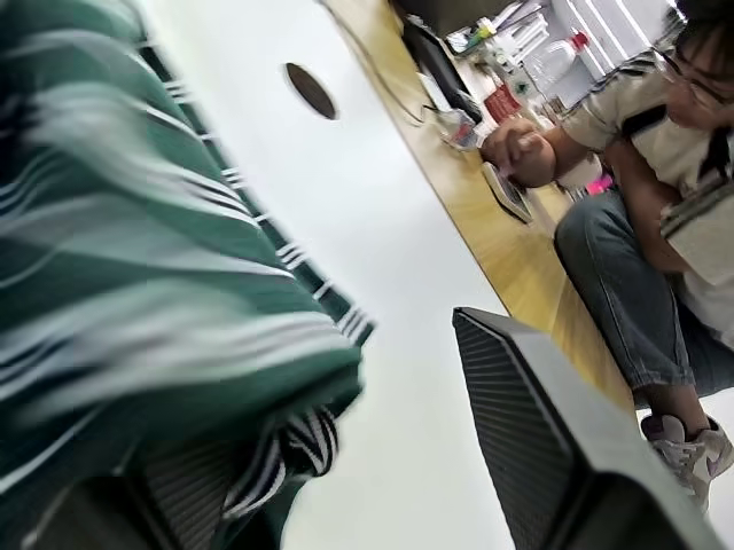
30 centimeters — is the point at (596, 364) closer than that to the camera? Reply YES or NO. NO
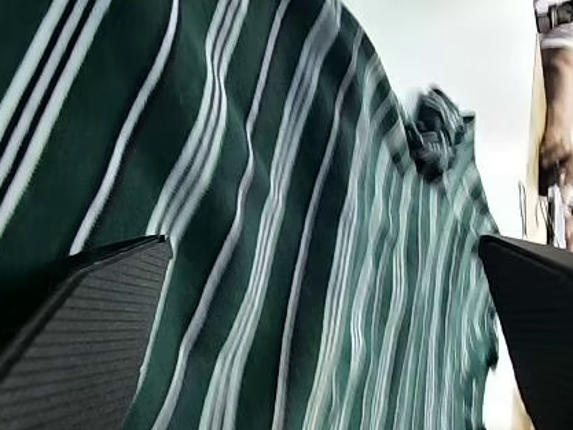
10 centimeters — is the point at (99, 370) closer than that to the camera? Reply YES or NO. YES
